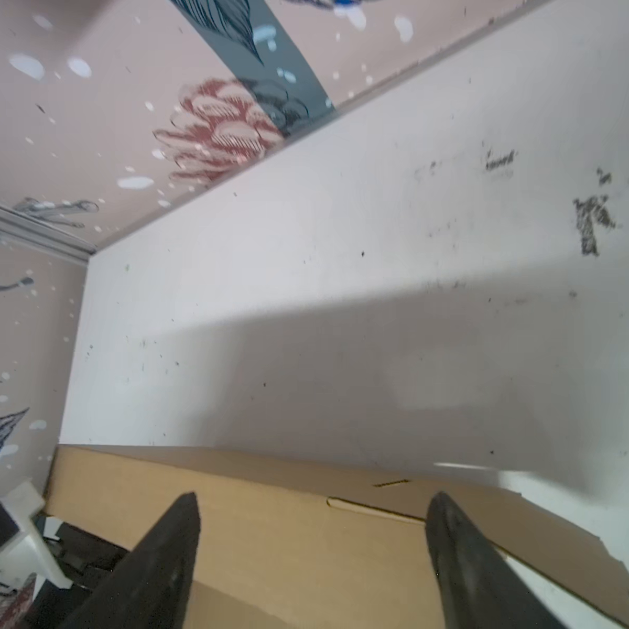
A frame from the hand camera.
end effector to the cardboard at (314, 549) axial: 3 cm
required vertical gripper shift to the cardboard at (314, 549), wrist frame: 6 cm down
